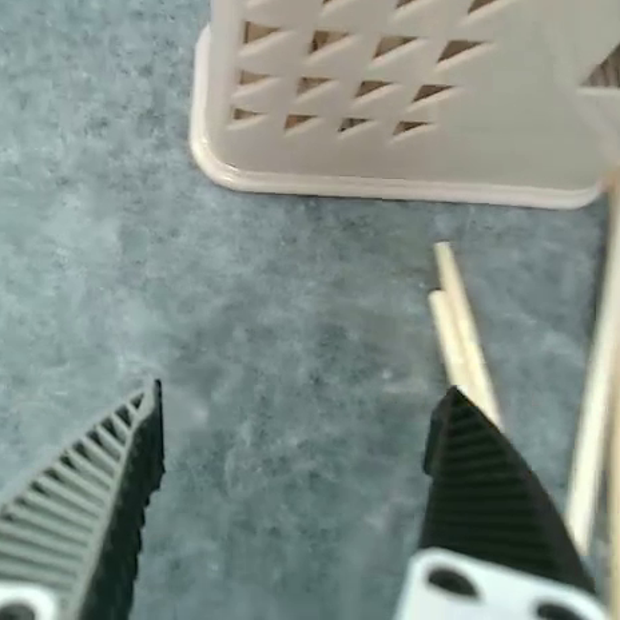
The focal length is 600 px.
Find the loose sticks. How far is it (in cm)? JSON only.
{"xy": [462, 344], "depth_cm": 18.4}
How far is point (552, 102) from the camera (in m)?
0.159
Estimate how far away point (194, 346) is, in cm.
17.9
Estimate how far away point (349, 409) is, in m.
0.177
